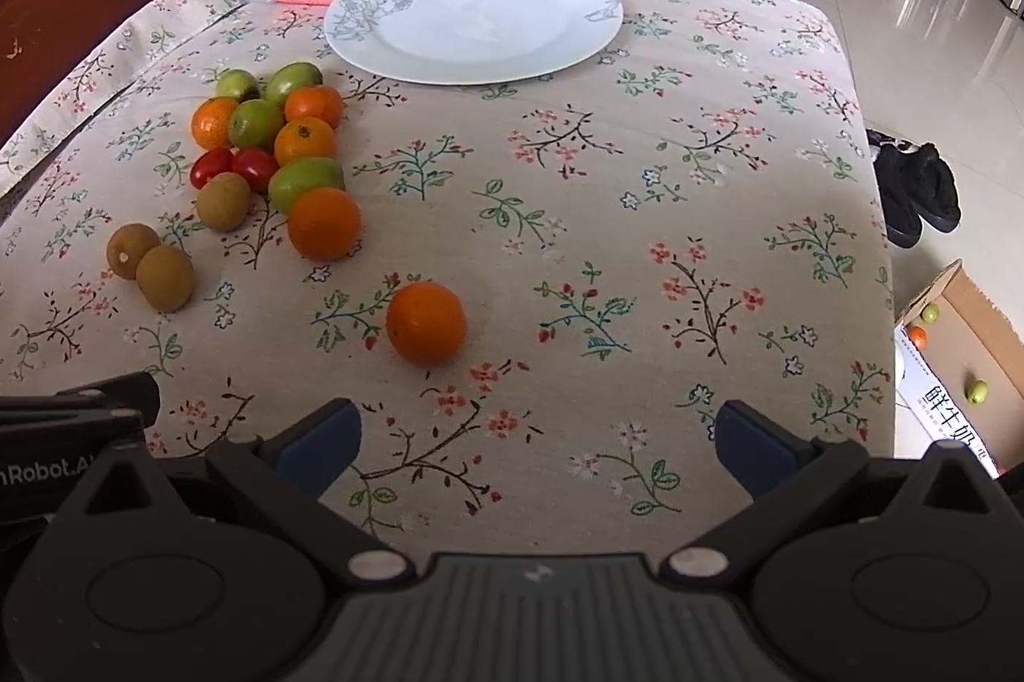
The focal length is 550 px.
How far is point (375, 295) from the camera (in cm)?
21.6
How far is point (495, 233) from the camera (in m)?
0.24
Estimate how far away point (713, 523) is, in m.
0.17
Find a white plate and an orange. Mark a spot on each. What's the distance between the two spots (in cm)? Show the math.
White plate: pixel (477, 12), depth ≈ 35.1 cm
Orange: pixel (424, 317), depth ≈ 18.5 cm
Offset across the image ≈ 19.9 cm
Depth offset = 35.1 − 18.5 = 16.6 cm
Total distance = √(offset across the image² + depth offset²) = √(19.9² + 16.6²) = 25.9 cm
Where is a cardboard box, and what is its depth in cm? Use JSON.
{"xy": [962, 344], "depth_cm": 55.9}
